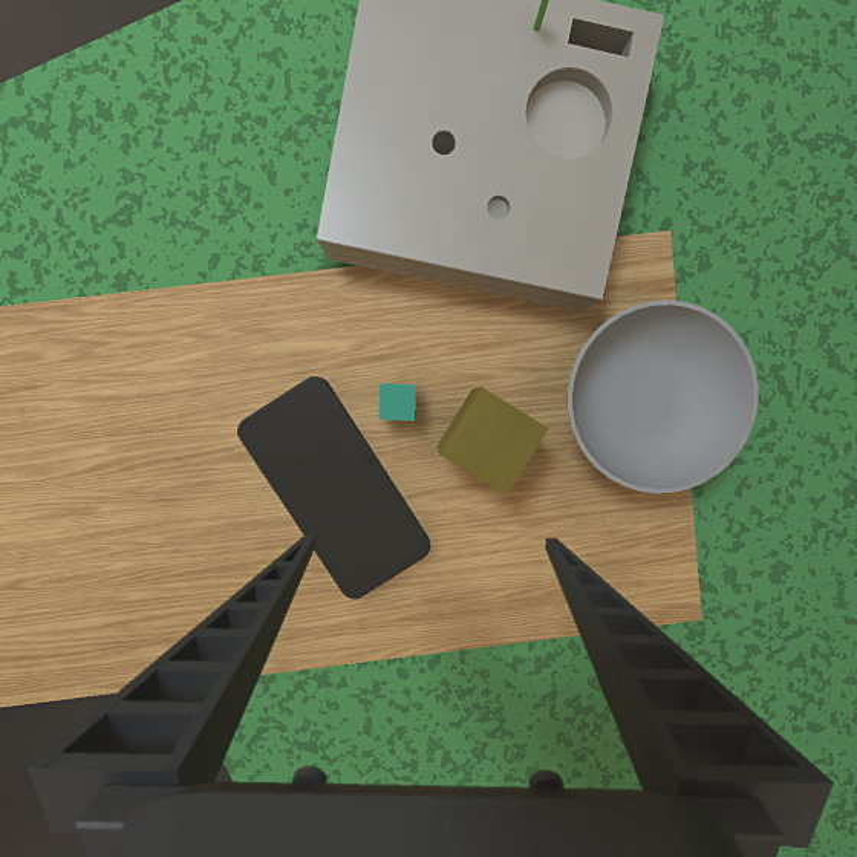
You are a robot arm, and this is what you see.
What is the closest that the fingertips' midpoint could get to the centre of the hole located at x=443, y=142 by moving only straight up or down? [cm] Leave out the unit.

21

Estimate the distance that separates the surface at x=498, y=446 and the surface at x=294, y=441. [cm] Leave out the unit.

14

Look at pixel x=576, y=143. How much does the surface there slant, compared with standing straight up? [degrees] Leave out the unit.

90

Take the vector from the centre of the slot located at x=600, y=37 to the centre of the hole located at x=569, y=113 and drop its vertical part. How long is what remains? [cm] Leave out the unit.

5

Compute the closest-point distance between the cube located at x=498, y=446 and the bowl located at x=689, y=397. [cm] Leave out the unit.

2

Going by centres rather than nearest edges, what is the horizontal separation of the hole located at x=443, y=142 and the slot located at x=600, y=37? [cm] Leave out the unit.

11

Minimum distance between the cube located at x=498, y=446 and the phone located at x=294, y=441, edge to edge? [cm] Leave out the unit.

4

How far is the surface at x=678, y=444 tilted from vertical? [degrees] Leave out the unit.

55

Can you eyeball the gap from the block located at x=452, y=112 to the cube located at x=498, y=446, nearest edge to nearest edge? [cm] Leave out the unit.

7

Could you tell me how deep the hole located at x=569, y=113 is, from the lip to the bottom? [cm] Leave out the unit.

1

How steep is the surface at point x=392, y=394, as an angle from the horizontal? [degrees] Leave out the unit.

0

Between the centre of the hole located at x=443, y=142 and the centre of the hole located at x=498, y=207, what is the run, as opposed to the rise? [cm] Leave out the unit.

5

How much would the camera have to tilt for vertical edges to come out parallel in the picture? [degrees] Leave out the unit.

87

